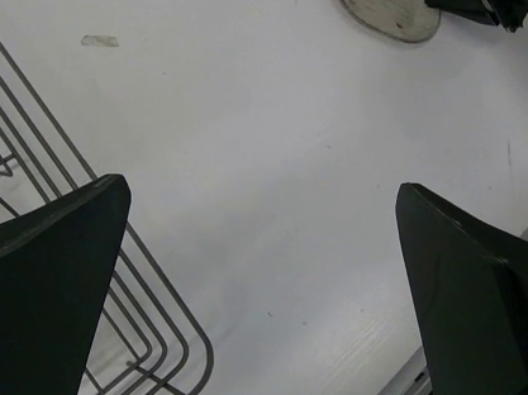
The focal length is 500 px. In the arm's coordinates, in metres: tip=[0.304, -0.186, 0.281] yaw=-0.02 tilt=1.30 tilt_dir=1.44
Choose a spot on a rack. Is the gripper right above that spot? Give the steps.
Rack: at (10, 157)
Spot straight below the gripper: (145, 281)
Offset right in the picture ~ -0.111 m
Offset up in the picture ~ 0.084 m
Picture right, in the arm's axes = (cos(yaw), sin(yaw)) = (cos(-0.02), sin(-0.02)) = (1.000, -0.020)
Picture up, in the arm's axes = (-sin(yaw), cos(yaw)) = (0.020, 1.000)
Move = offset right * picture right + offset up * picture up = -0.111 * (1.000, -0.020) + 0.084 * (0.020, 1.000) = (-0.109, 0.086) m
Target = tip + move = (0.304, -0.186) + (-0.109, 0.086) = (0.195, -0.100) m
Length of the move = sqrt((-0.109)**2 + 0.086**2) = 0.139 m
Lined up (within 0.02 m)? 0.139 >= 0.02, so no
